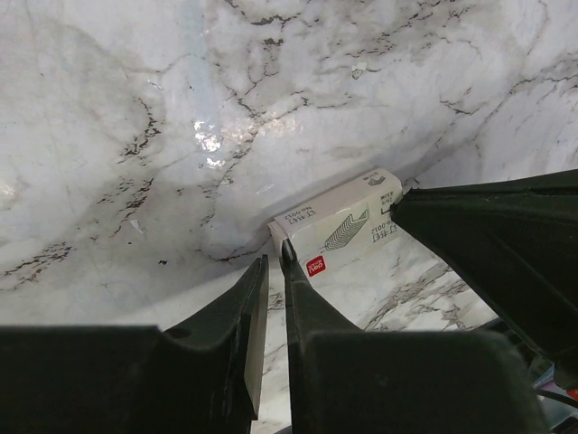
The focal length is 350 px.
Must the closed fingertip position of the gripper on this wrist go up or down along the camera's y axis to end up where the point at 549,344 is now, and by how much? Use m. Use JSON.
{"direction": "down", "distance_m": 0.028}

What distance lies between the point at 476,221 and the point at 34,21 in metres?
0.151

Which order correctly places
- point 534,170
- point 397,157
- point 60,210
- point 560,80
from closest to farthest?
1. point 60,210
2. point 397,157
3. point 560,80
4. point 534,170

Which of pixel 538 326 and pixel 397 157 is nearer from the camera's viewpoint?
pixel 538 326

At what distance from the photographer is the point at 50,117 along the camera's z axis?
0.101m

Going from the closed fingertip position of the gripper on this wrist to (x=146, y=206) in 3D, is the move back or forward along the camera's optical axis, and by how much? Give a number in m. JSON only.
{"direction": "back", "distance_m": 0.024}

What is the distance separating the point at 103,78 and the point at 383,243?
130mm

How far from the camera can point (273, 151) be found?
137 millimetres

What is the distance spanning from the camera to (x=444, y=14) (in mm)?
144

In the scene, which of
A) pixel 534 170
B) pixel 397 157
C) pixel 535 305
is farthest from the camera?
pixel 534 170

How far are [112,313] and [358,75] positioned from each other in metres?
0.135

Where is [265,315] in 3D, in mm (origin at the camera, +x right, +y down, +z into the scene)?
(-12, 43, 163)

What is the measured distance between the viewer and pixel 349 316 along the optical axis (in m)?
0.208

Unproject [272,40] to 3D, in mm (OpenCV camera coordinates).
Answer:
(-6, -61, 119)

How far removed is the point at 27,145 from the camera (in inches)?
4.00

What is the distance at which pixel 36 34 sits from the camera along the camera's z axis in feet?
0.301

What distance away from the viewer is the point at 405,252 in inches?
8.04

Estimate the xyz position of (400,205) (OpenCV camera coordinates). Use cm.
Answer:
(4.7, -0.7, 15.1)

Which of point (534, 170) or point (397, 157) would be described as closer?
point (397, 157)

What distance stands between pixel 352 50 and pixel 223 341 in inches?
4.54

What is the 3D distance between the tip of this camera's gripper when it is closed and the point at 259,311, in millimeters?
28

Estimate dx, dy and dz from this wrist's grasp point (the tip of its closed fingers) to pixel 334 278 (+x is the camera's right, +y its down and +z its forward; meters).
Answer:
(0.029, 0.011, 0.038)

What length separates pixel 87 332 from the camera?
35mm

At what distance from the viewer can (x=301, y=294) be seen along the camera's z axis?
0.331 feet

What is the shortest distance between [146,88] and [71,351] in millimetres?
95

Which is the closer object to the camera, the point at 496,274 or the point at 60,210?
the point at 60,210

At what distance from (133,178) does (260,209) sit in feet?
0.165
